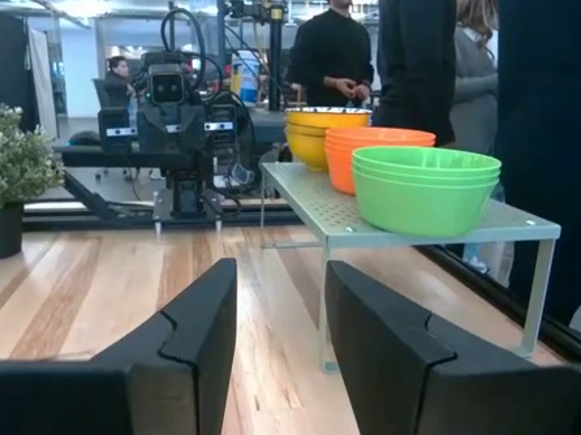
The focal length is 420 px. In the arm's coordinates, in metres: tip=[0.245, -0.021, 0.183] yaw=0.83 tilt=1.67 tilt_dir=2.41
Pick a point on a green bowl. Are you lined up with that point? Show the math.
Green bowl: at (405, 207)
Where the gripper would land if it went straight down: below the image
Offset right in the image ~ 0.125 m
Offset up in the image ~ 0.237 m
Image right, in the arm's axes = (cos(yaw), sin(yaw)) = (cos(0.83), sin(0.83)) = (0.675, 0.738)
Image up, in the arm's axes = (-sin(yaw), cos(yaw)) = (-0.738, 0.675)
Move = offset right * image right + offset up * image up = 0.125 * (0.675, 0.738) + 0.237 * (-0.738, 0.675) = (-0.091, 0.252) m
Goal = tip + move = (0.245, -0.021) + (-0.091, 0.252) = (0.154, 0.231) m
Distance to move = sqrt((-0.091)**2 + 0.252**2) = 0.268 m
Lined up (within 0.02 m)? 0.268 >= 0.02, so no
